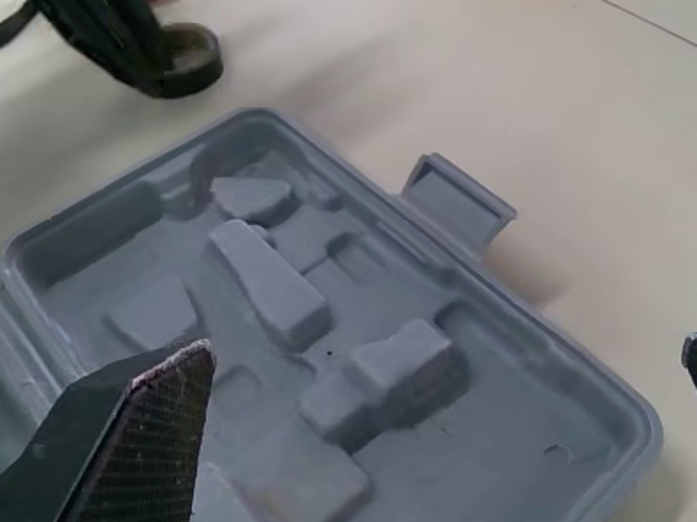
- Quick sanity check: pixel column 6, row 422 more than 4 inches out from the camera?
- Yes
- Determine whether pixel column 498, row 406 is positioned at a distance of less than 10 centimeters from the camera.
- No
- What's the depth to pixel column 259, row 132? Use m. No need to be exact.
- Pixel column 259, row 132 sits about 0.28 meters away.
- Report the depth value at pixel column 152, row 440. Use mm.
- That's 77 millimeters.
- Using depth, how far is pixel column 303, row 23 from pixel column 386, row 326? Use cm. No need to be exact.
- About 19 centimeters, straight-line.
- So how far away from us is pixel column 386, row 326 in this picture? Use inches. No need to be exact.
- About 9 inches from the camera.
